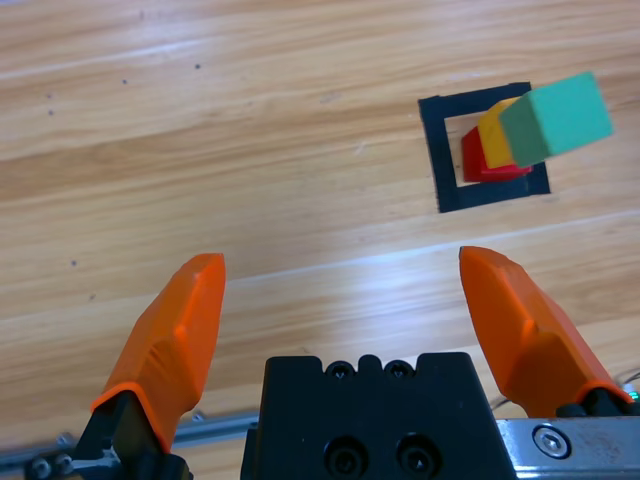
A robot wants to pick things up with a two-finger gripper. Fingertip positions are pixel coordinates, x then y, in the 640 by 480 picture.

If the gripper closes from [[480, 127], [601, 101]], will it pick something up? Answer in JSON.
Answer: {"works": true}

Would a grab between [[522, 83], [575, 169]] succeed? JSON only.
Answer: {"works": true}

